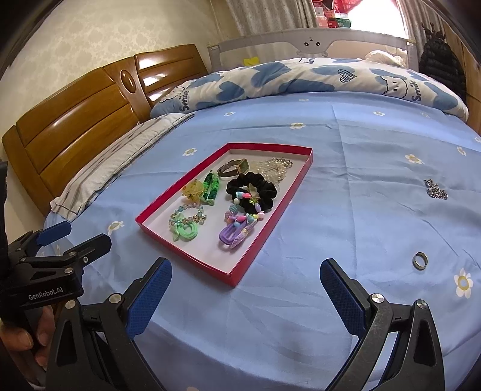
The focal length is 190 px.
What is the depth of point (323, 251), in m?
0.198
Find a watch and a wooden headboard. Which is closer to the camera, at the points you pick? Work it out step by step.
Watch: at (241, 166), depth ≈ 35.1 cm
Wooden headboard: at (107, 96), depth ≈ 72.7 cm
Compare the depths: 35.1 < 72.7
Answer: watch
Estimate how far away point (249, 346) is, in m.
0.134
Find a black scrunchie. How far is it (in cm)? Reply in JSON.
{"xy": [266, 190], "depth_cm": 26.2}
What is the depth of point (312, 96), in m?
0.691
